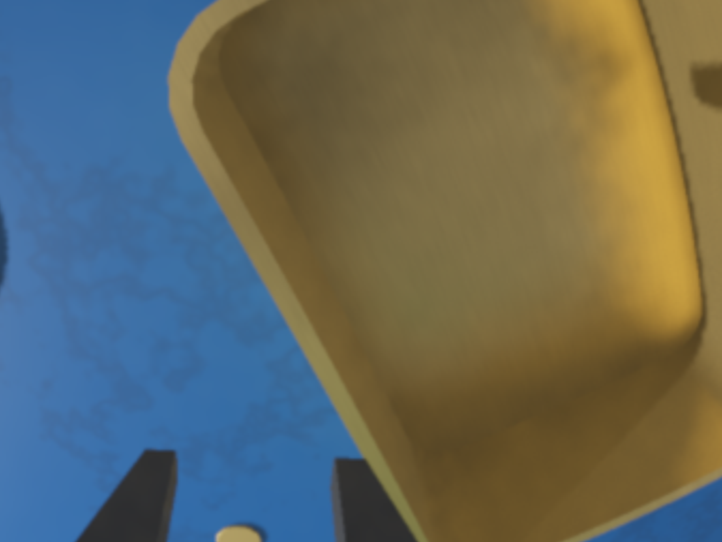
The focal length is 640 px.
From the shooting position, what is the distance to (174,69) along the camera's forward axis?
0.129 m

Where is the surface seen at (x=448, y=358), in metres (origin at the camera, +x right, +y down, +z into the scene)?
(0.035, 0.034, 0.249)

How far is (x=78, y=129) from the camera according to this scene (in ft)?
0.647

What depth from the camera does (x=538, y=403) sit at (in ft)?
0.866

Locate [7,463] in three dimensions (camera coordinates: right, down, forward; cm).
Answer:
(-16.2, 8.7, 25.1)

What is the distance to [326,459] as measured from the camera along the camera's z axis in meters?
0.267

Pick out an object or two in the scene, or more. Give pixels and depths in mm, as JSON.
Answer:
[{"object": "coin", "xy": [238, 540], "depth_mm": 281}, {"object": "bin", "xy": [523, 193], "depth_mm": 223}]

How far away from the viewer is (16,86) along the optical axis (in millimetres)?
187

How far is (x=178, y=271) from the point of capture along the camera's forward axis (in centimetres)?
22.3

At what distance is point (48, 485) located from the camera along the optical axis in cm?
25.8

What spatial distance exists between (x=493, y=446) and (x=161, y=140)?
18.1cm

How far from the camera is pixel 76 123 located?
0.643 feet
